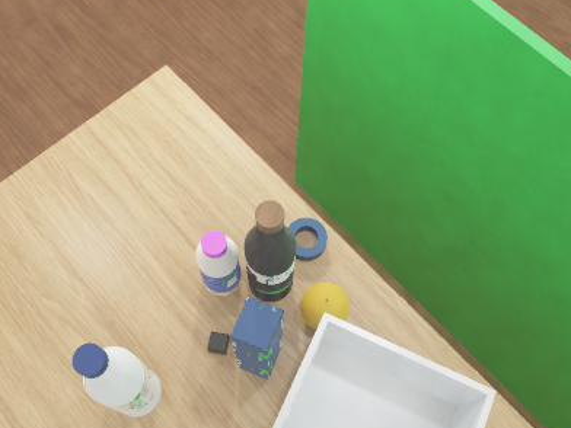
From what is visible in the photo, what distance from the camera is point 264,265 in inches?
28.13

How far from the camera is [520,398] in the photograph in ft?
5.370

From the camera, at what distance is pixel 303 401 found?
2.612 ft

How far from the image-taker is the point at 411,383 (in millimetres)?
802

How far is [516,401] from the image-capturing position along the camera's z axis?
1659 millimetres

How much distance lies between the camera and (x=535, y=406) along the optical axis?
160.1cm

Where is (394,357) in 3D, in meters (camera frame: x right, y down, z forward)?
(0.123, 0.162, 0.728)

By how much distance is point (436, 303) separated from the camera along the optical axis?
1.661 m

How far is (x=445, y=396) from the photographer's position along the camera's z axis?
30.87 inches
